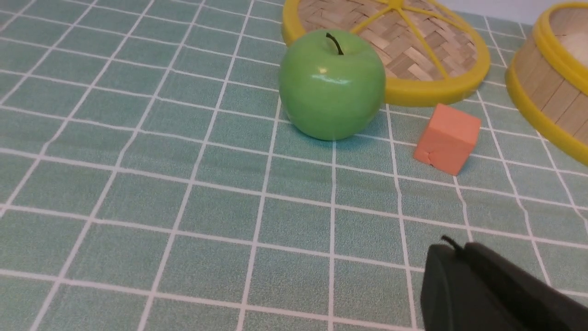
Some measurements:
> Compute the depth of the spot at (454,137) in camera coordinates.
About 30.3cm
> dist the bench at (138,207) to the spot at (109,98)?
About 11.0cm
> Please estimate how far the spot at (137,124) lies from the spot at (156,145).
About 2.6cm
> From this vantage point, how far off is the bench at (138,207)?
About 25.1cm
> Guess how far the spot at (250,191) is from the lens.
About 27.6cm
